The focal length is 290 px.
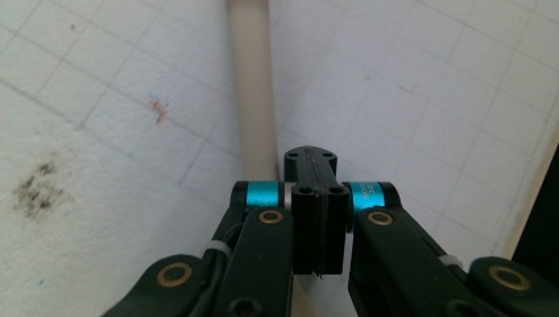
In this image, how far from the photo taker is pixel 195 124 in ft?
0.380

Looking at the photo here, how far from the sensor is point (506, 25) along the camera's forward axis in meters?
0.124

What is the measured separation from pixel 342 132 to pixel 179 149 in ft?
0.215

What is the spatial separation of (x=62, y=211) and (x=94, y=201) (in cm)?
1.3

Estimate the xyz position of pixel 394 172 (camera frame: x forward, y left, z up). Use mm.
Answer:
(114, -46, -6)

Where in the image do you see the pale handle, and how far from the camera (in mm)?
(251,79), 118 mm

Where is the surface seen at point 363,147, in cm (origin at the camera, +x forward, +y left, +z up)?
(11.5, -3.4, 0.5)

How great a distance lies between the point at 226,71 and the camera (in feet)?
0.392

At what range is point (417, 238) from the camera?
6.2 centimetres

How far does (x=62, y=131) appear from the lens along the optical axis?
11.5 centimetres

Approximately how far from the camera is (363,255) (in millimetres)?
65

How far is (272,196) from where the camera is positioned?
0.259 feet

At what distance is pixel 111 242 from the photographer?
109mm

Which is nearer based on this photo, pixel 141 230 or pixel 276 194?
pixel 276 194

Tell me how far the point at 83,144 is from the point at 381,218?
0.115m

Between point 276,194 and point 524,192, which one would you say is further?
point 524,192

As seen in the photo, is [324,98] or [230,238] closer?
[230,238]

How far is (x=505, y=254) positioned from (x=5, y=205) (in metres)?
0.194
